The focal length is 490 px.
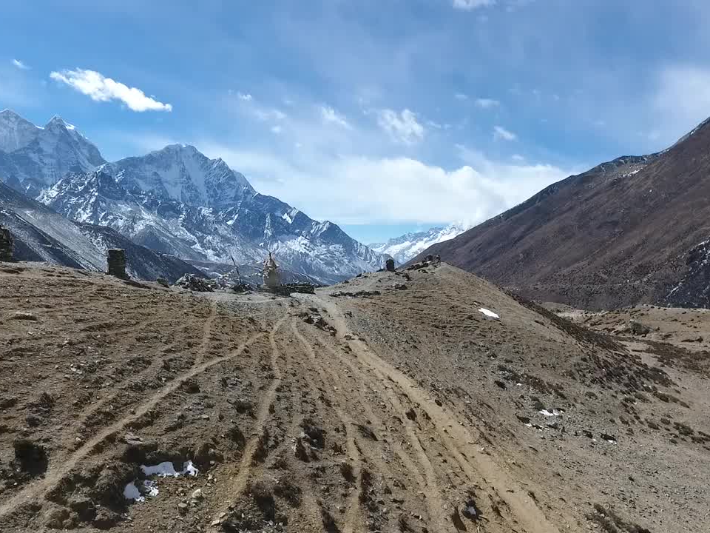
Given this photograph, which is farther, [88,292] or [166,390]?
[88,292]

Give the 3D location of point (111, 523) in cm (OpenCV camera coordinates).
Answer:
(-404, 428, 835)

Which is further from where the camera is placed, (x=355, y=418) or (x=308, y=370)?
(x=308, y=370)

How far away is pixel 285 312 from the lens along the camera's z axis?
31039 millimetres

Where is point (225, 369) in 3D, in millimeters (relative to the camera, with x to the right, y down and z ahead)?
(-4177, 3358, 16079)

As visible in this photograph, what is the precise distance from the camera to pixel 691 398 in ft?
117

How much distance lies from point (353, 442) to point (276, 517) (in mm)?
4430

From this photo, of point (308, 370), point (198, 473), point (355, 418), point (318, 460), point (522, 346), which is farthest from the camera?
point (522, 346)

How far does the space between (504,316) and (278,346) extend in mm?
23922

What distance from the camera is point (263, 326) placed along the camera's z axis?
25.7 m

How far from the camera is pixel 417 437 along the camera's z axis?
1568 centimetres

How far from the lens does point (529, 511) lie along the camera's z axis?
13.0 m

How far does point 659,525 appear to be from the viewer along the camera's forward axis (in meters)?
15.2

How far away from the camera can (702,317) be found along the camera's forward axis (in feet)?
235

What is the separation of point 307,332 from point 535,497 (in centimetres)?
1503

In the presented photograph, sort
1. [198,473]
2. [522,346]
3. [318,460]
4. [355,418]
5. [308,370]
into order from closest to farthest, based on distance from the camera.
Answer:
[198,473], [318,460], [355,418], [308,370], [522,346]

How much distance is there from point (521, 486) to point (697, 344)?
6142 centimetres

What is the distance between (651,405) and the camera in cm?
3125

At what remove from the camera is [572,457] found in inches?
766

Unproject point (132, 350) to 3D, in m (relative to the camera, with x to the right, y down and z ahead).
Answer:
(-6.77, 2.57, 15.28)

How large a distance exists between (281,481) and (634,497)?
1365 cm

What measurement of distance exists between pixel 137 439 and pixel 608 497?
14859mm

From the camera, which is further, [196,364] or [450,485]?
[196,364]
